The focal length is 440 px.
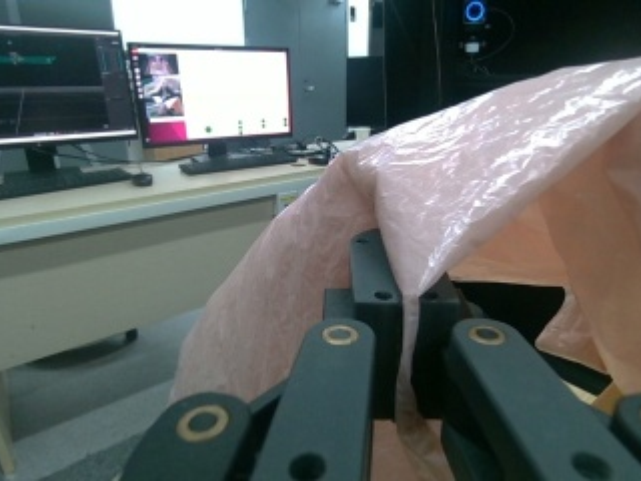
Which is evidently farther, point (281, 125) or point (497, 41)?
point (281, 125)

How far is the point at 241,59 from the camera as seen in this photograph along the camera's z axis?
65.31 inches

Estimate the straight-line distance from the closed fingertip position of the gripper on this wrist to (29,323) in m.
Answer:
1.37

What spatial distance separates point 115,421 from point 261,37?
172.52 inches

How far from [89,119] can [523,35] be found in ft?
4.61

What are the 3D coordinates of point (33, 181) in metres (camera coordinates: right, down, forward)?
(-0.884, -0.182, 1.375)

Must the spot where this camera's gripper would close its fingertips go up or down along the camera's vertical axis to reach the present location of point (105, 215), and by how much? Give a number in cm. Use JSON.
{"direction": "up", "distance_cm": 7.4}

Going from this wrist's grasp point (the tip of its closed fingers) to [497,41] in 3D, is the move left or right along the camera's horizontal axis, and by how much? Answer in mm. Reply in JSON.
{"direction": "right", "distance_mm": 538}

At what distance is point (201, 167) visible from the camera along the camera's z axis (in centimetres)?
156.8

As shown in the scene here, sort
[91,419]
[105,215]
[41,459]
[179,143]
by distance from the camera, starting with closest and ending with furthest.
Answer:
[105,215]
[41,459]
[91,419]
[179,143]

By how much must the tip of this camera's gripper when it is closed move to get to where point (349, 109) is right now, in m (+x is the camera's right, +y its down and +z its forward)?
(0.136, -0.688, 2.136)

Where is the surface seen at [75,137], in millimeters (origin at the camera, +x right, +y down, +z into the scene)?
(-803, -339, 1458)

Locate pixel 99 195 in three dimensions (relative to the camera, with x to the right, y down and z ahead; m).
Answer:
(-0.644, -0.132, 1.295)

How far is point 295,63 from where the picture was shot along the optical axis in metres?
5.11

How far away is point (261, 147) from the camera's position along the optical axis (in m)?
1.92

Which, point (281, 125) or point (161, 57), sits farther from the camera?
point (281, 125)

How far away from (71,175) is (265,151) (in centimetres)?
71.7

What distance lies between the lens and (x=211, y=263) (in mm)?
1463

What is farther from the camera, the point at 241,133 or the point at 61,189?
the point at 241,133

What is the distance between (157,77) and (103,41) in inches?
7.31

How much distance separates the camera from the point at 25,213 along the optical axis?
114.0 centimetres

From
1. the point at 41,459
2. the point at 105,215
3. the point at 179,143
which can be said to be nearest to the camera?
the point at 105,215

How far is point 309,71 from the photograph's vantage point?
525.4 cm

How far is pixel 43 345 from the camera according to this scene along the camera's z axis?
124.5 cm

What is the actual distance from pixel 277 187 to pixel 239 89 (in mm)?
482

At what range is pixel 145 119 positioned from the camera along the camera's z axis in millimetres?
1549

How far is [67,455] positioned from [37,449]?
10.6 cm
